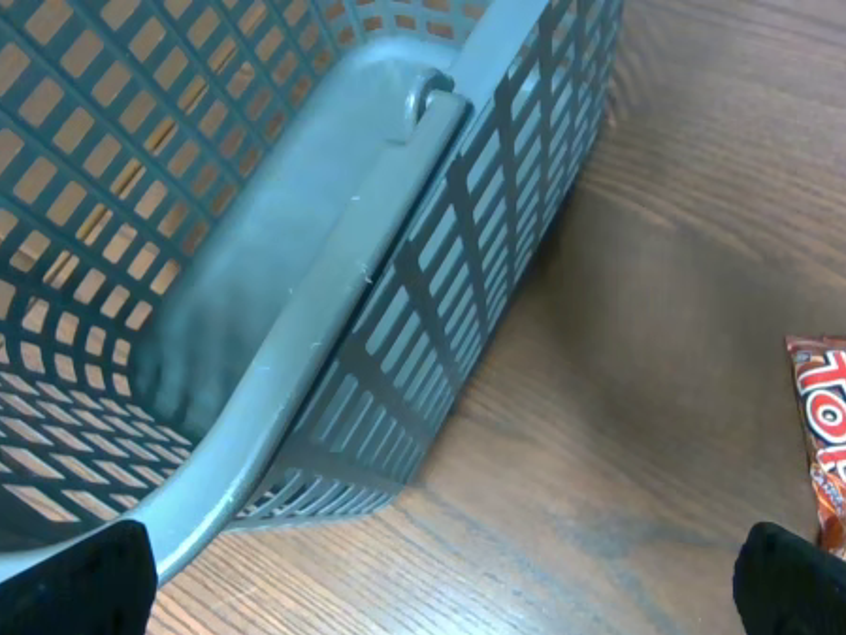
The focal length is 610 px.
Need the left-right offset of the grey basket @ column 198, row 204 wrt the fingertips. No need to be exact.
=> Left by 18 centimeters.
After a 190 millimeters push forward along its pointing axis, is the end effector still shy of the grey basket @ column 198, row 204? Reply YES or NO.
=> YES.
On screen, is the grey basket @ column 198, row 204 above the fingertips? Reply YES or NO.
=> YES.
